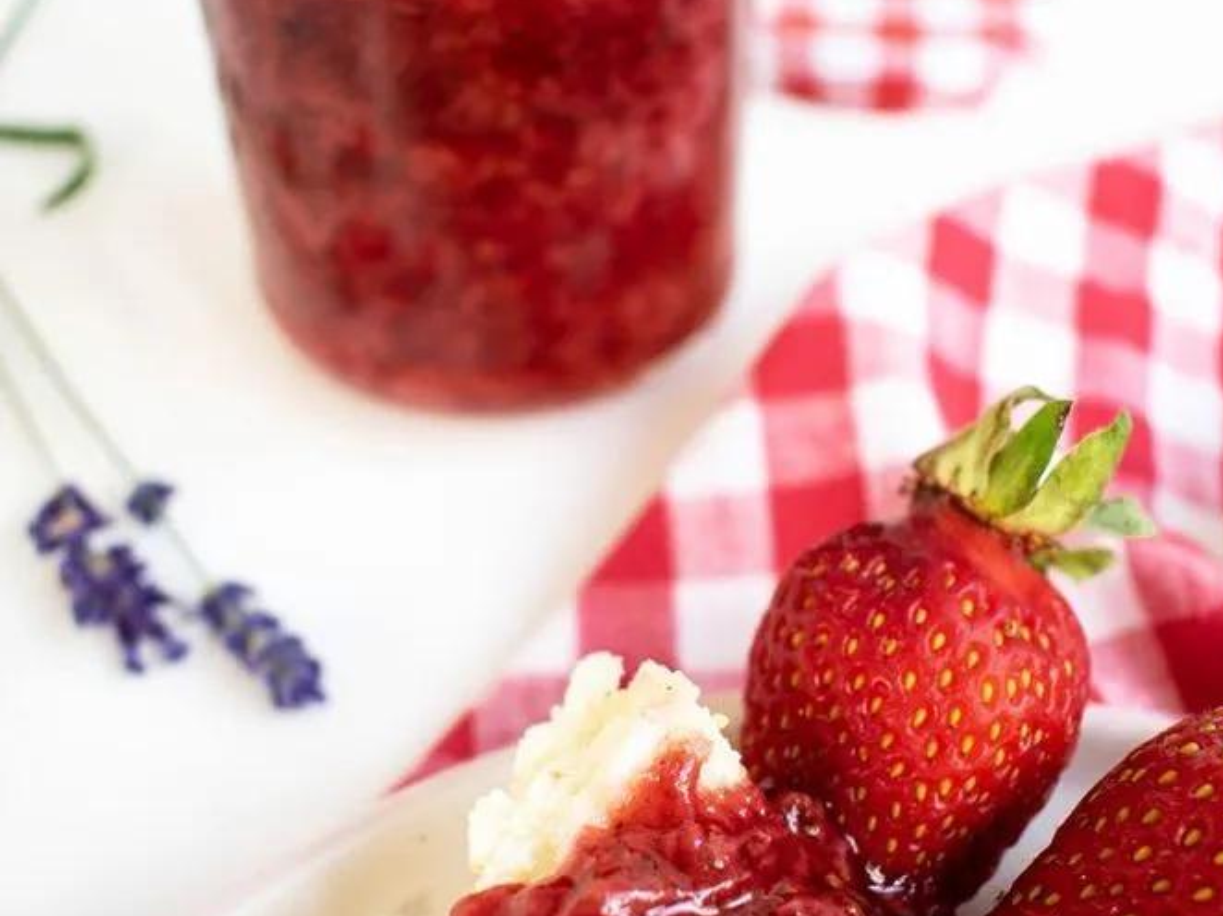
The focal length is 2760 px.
Input: how big is the strawberry with green calyx at column 939, row 652 lengthwise
Answer in a sentence.
Output: Measured along its longest side, the strawberry with green calyx at column 939, row 652 is about 5 cm.
Input: Find the distance between the strawberry with green calyx at column 939, row 652 and the dried lavender sprig at column 121, row 601. Answer in a sentence.
Output: distance from the strawberry with green calyx at column 939, row 652 to the dried lavender sprig at column 121, row 601 is roughly 11 cm
Input: In the real world, how wide is the strawberry with green calyx at column 939, row 652? Answer in a sentence.
Output: The real width of the strawberry with green calyx at column 939, row 652 is roughly 3 cm.
Input: Which is the more faraway one, the dried lavender sprig at column 121, row 601 or the strawberry with green calyx at column 939, row 652? Answer in a sentence.
Output: Between the strawberry with green calyx at column 939, row 652 and the dried lavender sprig at column 121, row 601, the one that lies farther from the camera is the dried lavender sprig.
Input: Teleop here, how wide is the dried lavender sprig at column 121, row 601 so I can set the jaws? Answer in a sentence.
Output: The dried lavender sprig at column 121, row 601 measures 1 cm across.
